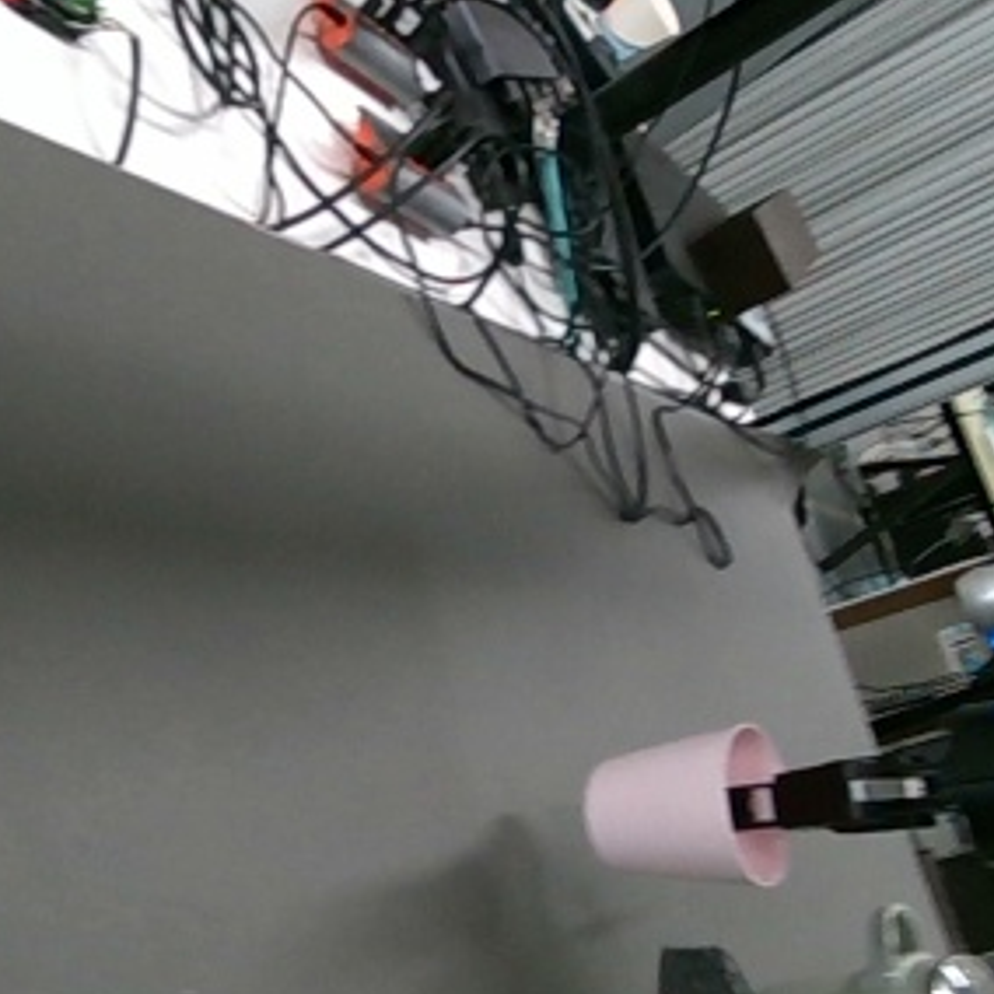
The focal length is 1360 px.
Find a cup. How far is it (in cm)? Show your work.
Location: (687, 803)
Endpoints: (675, 743), (690, 875)
Apparent size = √((690 - 675)² + (875 - 743)²) = 133 px
True size ≈ 6.3 cm
Distance = focal length · true size / apparent size = 1360 · 6.3 / 133 = 64.4 cm
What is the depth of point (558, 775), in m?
0.776
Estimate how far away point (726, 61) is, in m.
1.014
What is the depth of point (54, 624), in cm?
51.1
